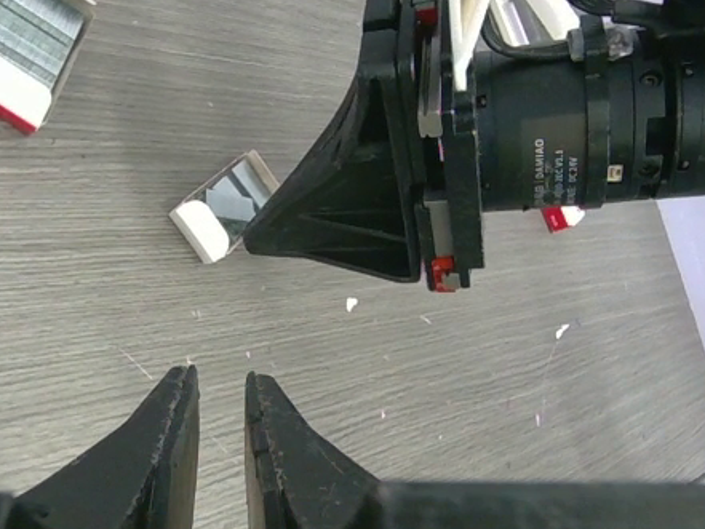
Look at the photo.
(1) Distance of the spot at <365, 210> from camera < 0.12 m? Format: JSON
Solution: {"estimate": false}
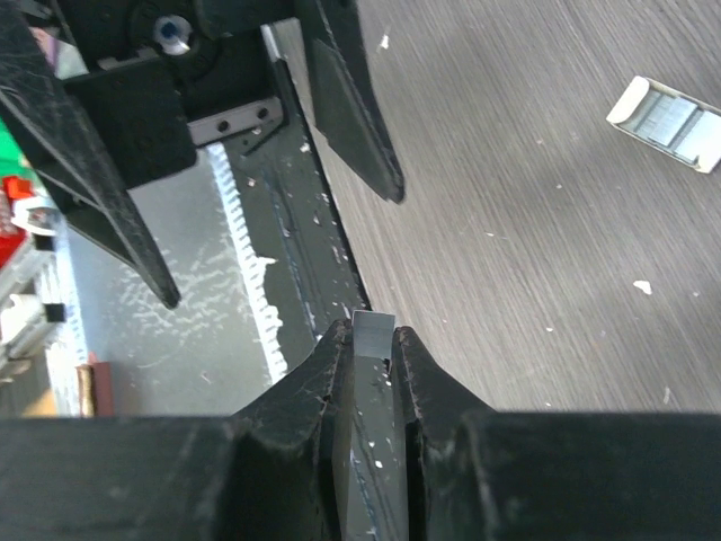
(2) Distance of the spot at <288, 63> from camera < 1 m? Format: JSON
Solution: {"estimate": true}
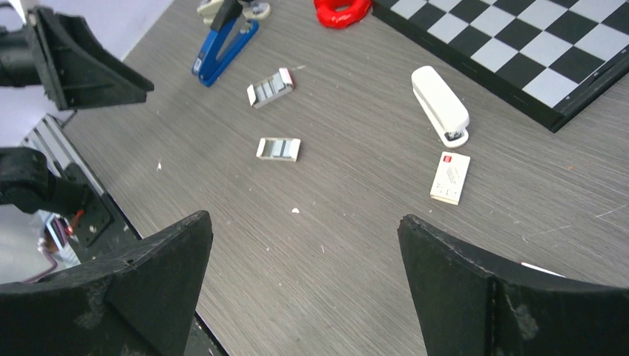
(3) Distance of the spot at <251, 45> from camera < 0.4 m? Format: JSON
Solution: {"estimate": false}
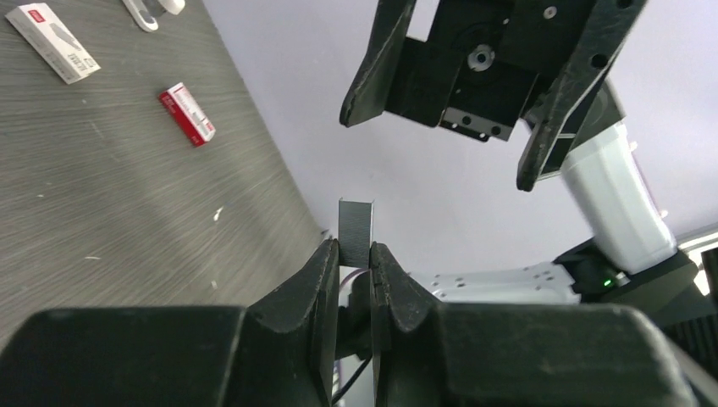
(4) Distance of the spot at <453, 39> from camera < 0.4 m? Format: JSON
Solution: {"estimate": true}
